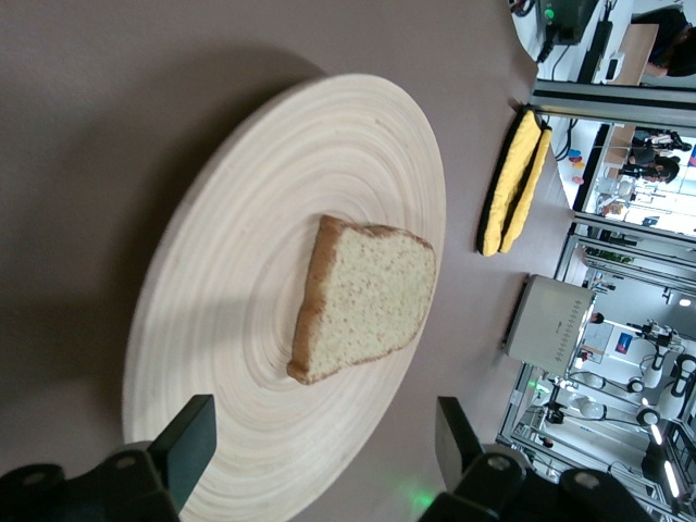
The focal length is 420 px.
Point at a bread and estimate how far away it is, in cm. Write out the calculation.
Location: (371, 277)
Endpoints: (351, 364), (382, 226)
Size in pixels = √((382 − 351)² + (364 − 226)²) = 141 px
Physical size ≈ 10.9 cm
Distance = focal length × physical size ÷ size in pixels = 420 × 10.9 ÷ 141 = 32.5 cm
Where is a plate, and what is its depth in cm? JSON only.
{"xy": [342, 147], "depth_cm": 25.6}
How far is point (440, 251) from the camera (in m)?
0.396
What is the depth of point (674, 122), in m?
0.549
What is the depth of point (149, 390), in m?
0.179
